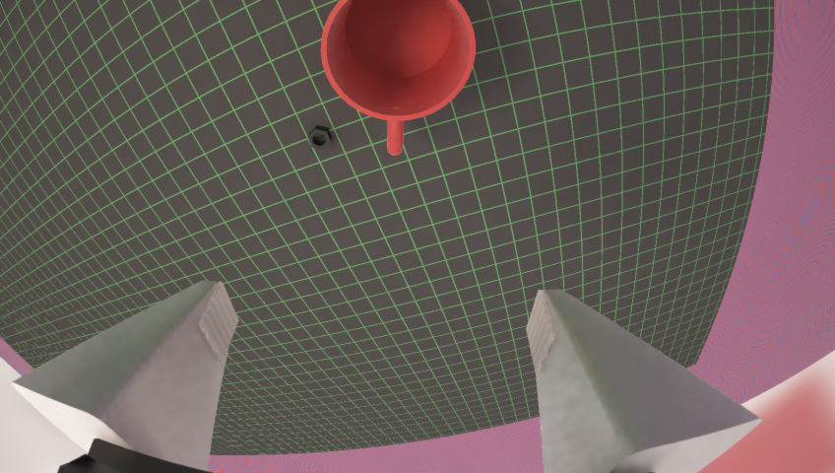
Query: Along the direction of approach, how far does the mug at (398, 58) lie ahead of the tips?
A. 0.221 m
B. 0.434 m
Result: A
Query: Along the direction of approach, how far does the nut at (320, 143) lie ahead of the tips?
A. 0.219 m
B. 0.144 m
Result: A
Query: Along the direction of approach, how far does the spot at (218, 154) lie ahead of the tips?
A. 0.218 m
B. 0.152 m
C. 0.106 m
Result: A
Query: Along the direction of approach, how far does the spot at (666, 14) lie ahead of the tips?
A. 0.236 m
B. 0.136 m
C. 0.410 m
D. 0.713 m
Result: A
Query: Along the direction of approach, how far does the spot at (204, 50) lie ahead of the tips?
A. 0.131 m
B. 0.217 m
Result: B
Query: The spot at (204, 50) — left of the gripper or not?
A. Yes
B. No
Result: A
